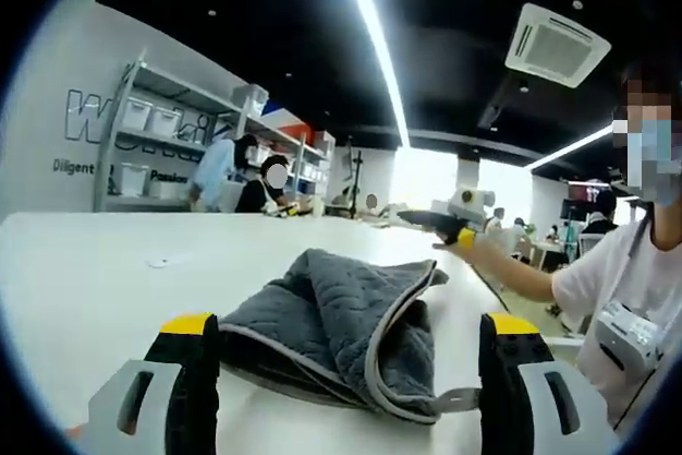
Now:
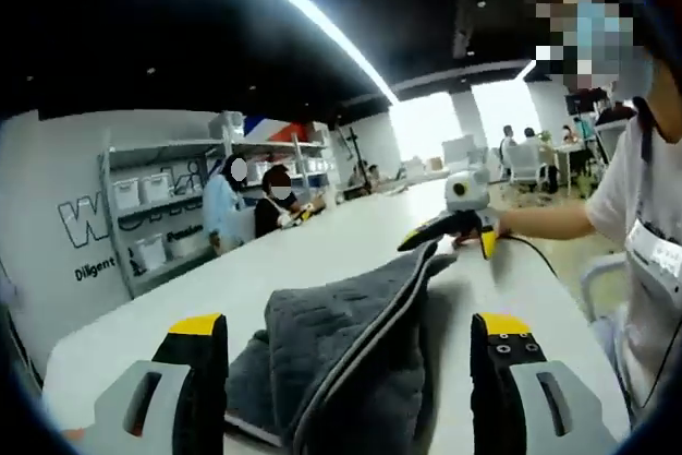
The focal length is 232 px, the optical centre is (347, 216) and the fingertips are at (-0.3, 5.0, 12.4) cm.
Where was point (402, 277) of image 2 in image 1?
[416, 272]
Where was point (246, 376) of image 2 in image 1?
[281, 308]
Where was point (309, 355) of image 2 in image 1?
[359, 297]
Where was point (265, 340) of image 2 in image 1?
[285, 287]
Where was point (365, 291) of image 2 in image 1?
[387, 274]
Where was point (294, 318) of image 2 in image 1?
[343, 269]
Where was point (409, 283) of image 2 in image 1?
[425, 275]
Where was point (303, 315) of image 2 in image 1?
[350, 270]
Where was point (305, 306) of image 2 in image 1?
[350, 264]
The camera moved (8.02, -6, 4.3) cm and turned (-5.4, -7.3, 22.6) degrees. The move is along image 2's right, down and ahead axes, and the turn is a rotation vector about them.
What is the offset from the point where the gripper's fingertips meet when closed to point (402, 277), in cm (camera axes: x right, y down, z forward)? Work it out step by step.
In image 1: (416, 272)
Lens distortion: small
Corrected for the turn = (416, 272) rotated by (5.4, 7.3, -22.6) degrees = (461, 214)
Shift in y = 214 − 277 = -63 px
Pixels from centre = 214 − 216 = -2 px
Depth = (focal length × move down − pixels from centre × move ahead) ÷ shift = (232 × (-6) − (-2) × 4.3) ÷ (-63) = (-1392 − (-8.6)) ÷ (-63) = -1383.4 ÷ (-63) = 22.0 cm
Right of the camera ≈ 5.4 cm
Down from the camera ≈ 6.0 cm
Offset = (right, down, depth) − fingertips = (5.4, 6.0, 22.0) − (-0.3, 5.0, 12.4) = (5.7, 1.0, 9.6) cm
Would closing now pinch that exact spot? no
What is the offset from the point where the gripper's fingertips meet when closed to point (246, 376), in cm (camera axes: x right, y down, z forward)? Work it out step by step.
In image 1: (281, 308)
Lens distortion: too large to triangulate
Depth ≈ 14.3 cm
Right of the camera ≈ -8.3 cm
Down from the camera ≈ 13.2 cm
Offset = (right, down, depth) − fingertips = (-8.3, 13.2, 14.3) − (-0.3, 5.0, 12.4) = (-8.0, 8.2, 1.9) cm
Would closing now pinch that exact spot? no
